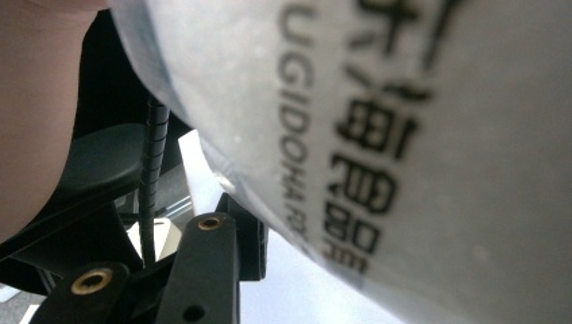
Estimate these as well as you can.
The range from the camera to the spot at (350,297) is 19.1 centimeters.
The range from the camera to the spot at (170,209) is 125.3 centimeters.
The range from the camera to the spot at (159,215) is 125.8 centimeters.
